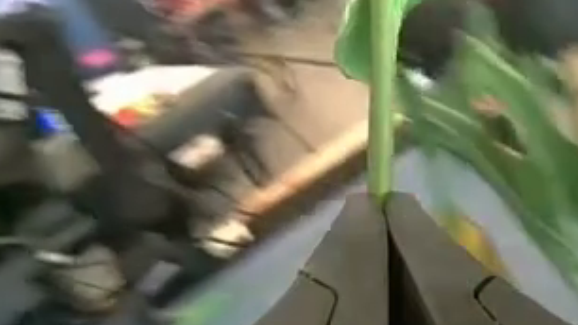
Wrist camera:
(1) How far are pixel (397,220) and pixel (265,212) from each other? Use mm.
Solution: 828 mm
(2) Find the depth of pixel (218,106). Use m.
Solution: 1.265 m
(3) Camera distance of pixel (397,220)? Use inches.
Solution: 3.7 in
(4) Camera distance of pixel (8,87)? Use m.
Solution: 0.580 m
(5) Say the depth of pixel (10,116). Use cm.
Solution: 57.0 cm
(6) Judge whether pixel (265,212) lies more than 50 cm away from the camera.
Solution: yes
